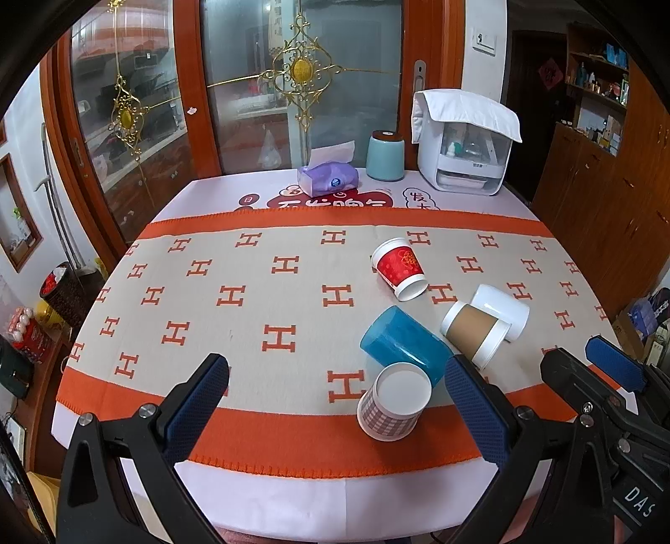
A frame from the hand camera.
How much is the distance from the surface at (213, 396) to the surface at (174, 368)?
Around 285 mm
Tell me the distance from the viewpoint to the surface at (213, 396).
Around 91 mm
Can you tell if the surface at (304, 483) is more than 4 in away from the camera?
Yes
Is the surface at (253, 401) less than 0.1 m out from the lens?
No
